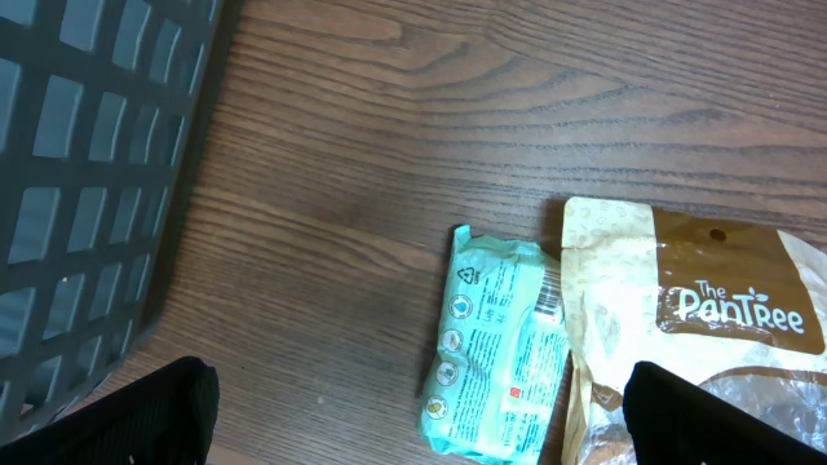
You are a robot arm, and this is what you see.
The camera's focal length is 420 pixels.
Query: Sliding the brown pouch away from the teal packet at column 495, row 376? Push it left or right, as the camera sees it?
1: right
2: left
Result: 1: right
Query: Once the photo is flipped top to bottom, which side of the frame holds the brown pouch, left or right?
1: right
2: left
Result: 1: right
Query: If y coordinates were measured upward from the bottom edge of the photo, which of the teal packet at column 495, row 376 or the brown pouch would have the larger y?
1: the brown pouch
2: the teal packet
Result: 1: the brown pouch
Query: Which of the teal packet at column 495, row 376 or the brown pouch survives longer if the picture is cropped downward from its top?
1: the teal packet
2: the brown pouch
Result: 1: the teal packet
